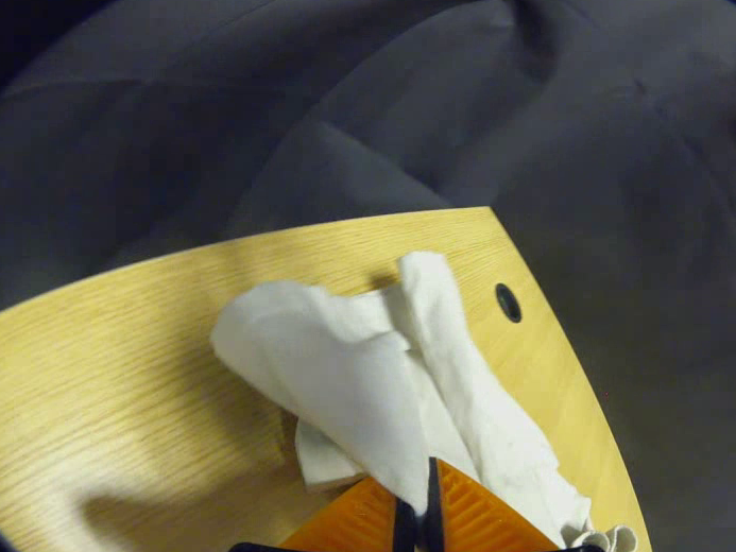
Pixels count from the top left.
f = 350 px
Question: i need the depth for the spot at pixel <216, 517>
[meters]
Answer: 0.092m

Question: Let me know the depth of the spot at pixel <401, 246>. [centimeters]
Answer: 28.4cm

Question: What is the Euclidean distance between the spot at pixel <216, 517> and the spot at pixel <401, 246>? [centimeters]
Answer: 25.1cm

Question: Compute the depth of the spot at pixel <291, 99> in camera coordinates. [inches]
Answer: 17.0in

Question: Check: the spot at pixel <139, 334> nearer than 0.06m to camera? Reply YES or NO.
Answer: NO

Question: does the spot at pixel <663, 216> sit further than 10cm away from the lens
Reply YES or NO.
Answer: YES

